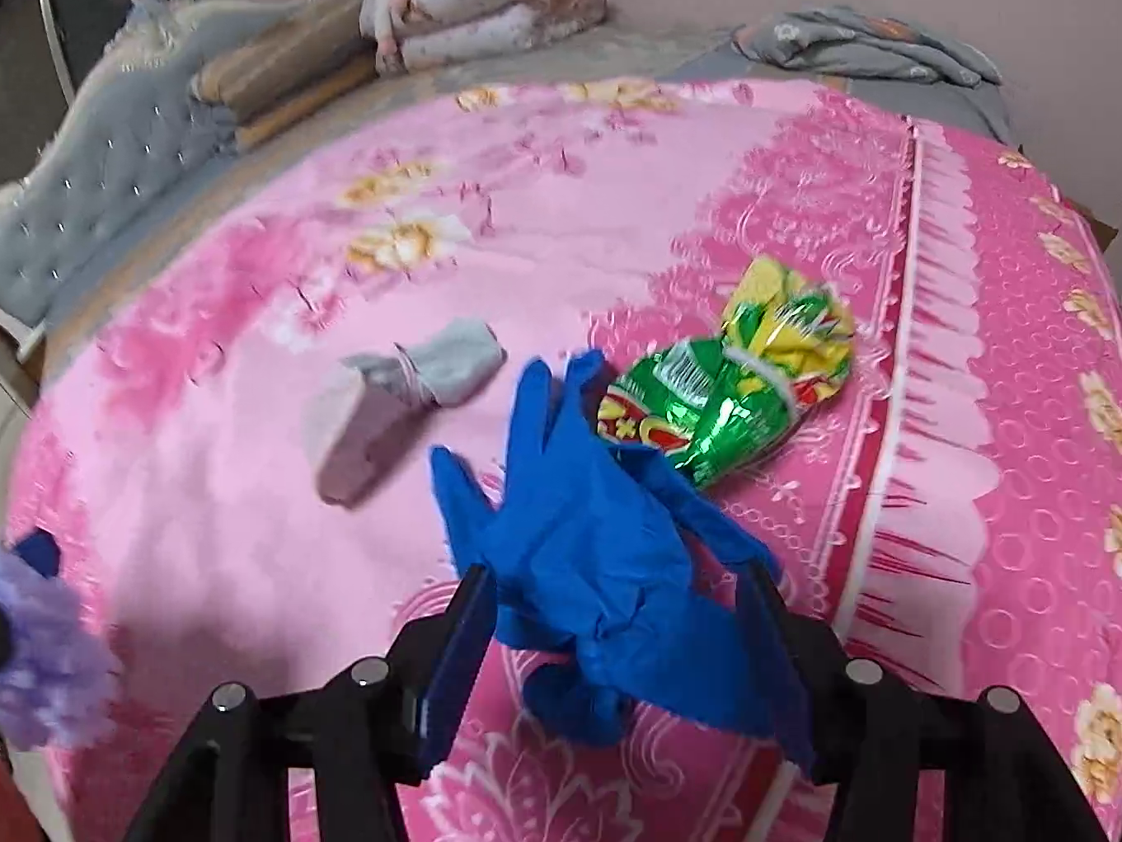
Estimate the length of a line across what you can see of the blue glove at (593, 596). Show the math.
True span ≈ 6.9 cm
Edges: (531, 649), (706, 500)
Span in pixels = sqrt((706 - 531)^2 + (649 - 500)^2) = 230 px
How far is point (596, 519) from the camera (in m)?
0.138
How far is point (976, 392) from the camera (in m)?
0.189
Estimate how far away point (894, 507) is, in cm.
16.3
